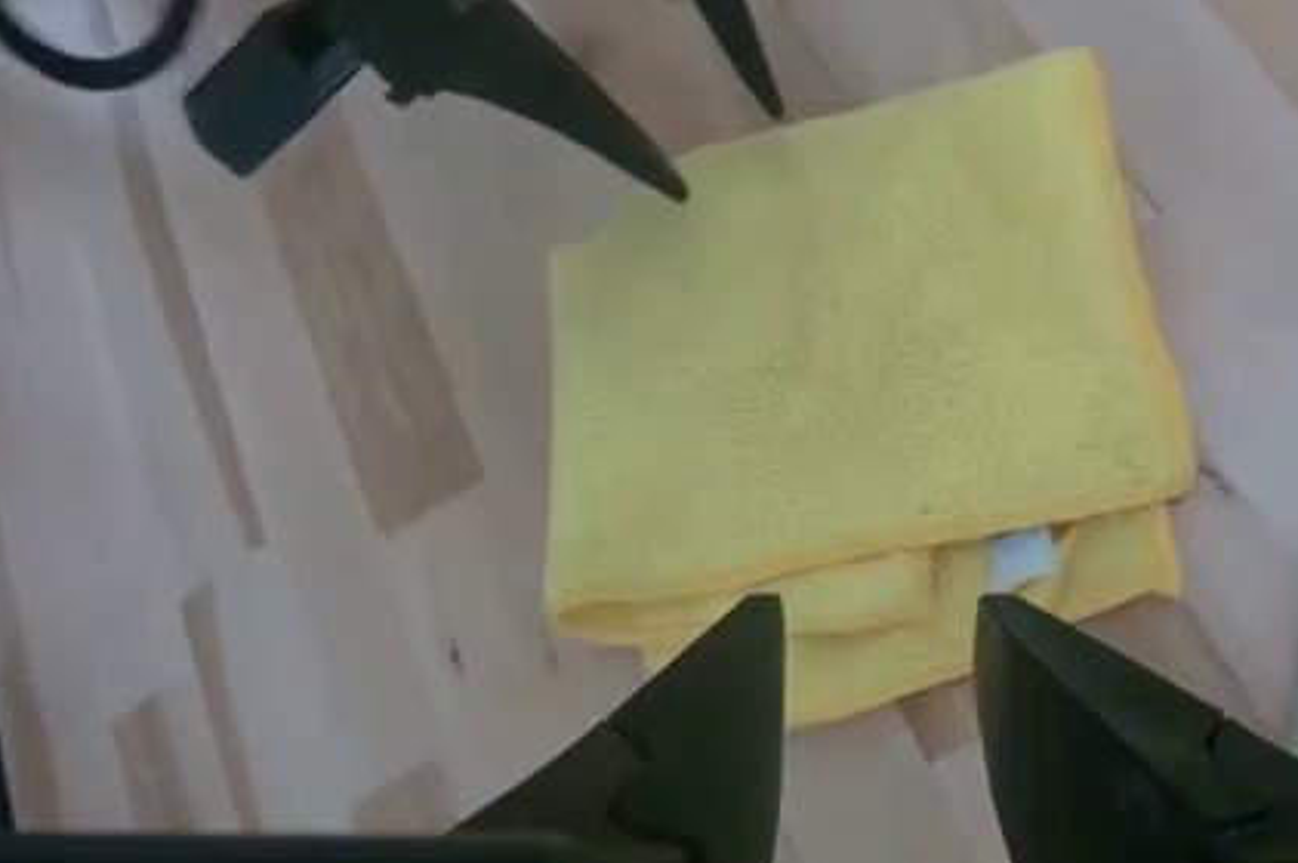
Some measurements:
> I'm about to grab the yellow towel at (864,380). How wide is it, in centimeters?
17.3 centimeters
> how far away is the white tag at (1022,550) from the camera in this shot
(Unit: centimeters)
26.1 centimeters
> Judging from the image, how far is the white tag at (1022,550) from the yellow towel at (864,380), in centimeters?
6.2 centimeters
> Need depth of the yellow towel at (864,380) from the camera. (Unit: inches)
10.9 inches
